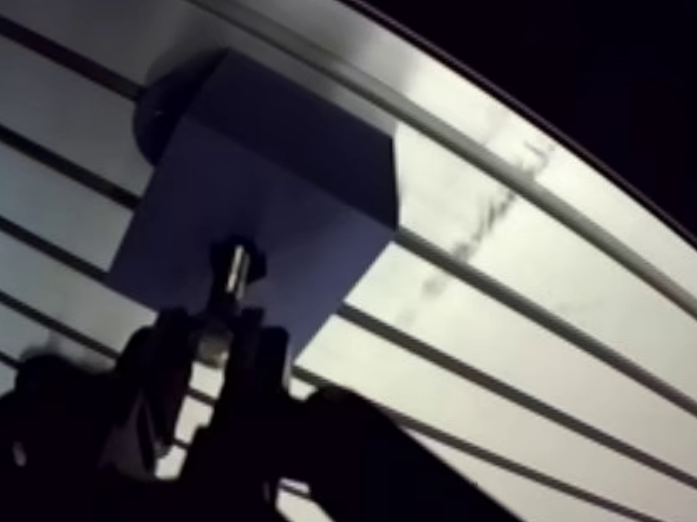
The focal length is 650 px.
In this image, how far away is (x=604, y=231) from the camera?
280 millimetres

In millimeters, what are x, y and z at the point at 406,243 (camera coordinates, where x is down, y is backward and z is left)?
(-8, -288, -26)

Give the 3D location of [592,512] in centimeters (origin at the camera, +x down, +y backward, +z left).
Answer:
(17.6, -40.3, -17.2)

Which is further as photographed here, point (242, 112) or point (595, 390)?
point (595, 390)

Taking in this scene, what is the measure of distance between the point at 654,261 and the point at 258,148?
0.197 metres

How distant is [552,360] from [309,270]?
16.9cm

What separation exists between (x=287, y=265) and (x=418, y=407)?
0.549 feet

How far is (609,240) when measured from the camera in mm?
283

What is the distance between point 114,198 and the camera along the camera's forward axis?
0.279 metres

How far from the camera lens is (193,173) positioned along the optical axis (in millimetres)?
190

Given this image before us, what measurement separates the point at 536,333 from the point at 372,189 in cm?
14.5

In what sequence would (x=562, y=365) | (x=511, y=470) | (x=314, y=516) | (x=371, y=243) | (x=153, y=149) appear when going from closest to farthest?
(x=371, y=243), (x=153, y=149), (x=562, y=365), (x=511, y=470), (x=314, y=516)

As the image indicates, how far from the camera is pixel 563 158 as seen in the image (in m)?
0.254

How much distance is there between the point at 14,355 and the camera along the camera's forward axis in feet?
1.121

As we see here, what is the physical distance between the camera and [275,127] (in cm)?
20.4

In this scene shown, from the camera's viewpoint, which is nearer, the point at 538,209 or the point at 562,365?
the point at 538,209

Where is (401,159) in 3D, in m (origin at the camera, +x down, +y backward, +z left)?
(-0.041, -0.260, -0.022)

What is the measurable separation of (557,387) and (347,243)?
0.187 metres

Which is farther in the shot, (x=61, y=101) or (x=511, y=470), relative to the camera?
(x=511, y=470)

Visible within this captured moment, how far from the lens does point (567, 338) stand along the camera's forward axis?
1.029 ft

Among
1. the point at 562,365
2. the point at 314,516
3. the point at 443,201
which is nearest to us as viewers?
the point at 443,201

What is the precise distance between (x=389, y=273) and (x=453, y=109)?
0.084 meters

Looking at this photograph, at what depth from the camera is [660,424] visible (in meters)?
0.346
